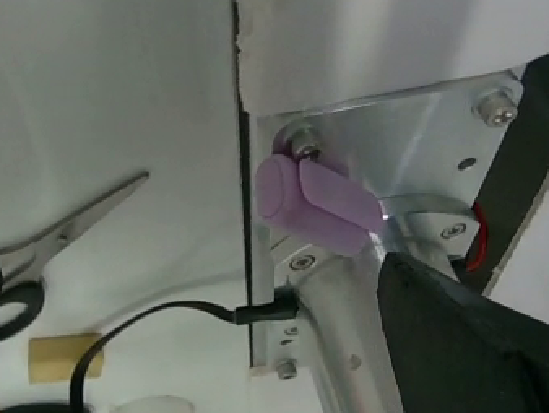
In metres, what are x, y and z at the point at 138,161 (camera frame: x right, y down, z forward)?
(-0.042, -0.014, 0.195)

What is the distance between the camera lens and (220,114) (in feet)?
0.615

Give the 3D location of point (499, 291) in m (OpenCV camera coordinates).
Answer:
(0.116, 0.044, 0.343)

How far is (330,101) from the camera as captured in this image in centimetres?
18.5

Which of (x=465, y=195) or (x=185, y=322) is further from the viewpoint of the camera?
(x=185, y=322)

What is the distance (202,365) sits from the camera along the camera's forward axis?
333 mm

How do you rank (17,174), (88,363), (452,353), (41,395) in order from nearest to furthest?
(452,353) → (17,174) → (88,363) → (41,395)

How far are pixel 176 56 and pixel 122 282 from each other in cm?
11.4

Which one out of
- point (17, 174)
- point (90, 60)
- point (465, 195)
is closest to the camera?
point (90, 60)

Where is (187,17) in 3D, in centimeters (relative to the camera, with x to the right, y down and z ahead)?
(-2.2, -4.7, 15.6)

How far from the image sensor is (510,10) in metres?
0.178

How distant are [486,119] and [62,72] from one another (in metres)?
0.127

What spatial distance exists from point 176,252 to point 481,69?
4.88 inches

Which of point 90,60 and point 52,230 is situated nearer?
point 90,60

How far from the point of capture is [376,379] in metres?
0.216

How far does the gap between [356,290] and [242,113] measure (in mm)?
82

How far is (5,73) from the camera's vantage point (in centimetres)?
15.4

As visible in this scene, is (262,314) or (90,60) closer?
(90,60)

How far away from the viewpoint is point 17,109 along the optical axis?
0.164 metres

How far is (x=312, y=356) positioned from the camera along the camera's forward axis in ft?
0.811

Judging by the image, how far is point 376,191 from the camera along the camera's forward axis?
0.219m

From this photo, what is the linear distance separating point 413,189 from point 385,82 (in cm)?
5.1

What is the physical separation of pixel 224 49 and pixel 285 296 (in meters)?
0.124
